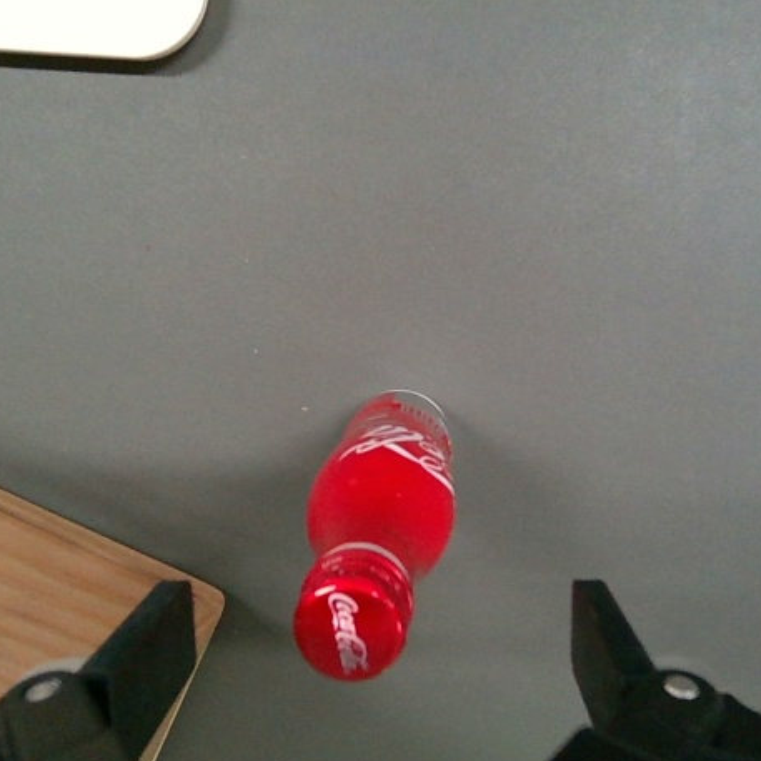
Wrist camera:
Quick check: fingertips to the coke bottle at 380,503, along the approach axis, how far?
About 2.2 inches, forward only.
